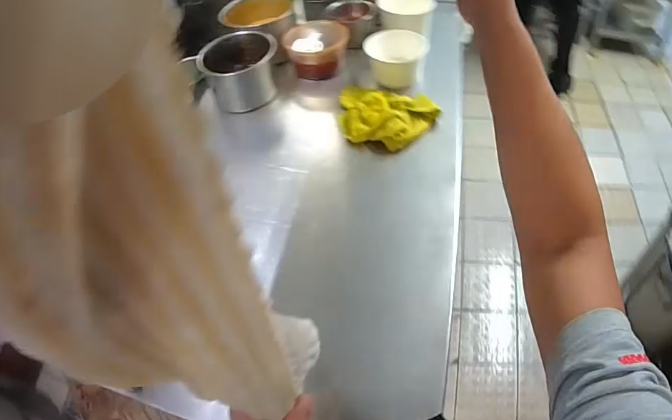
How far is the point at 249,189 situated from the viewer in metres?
0.832

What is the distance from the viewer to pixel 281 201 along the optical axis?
0.800m

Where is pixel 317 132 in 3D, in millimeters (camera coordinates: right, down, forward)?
(-39, -160, 897)

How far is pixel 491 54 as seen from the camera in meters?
0.338

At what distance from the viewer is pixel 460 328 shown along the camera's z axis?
145.8 centimetres

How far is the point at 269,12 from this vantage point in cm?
103.0

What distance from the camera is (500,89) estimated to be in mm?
344

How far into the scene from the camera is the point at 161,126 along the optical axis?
0.305 feet

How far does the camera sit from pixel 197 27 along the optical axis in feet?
4.749

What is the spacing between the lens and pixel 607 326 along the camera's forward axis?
24.7cm
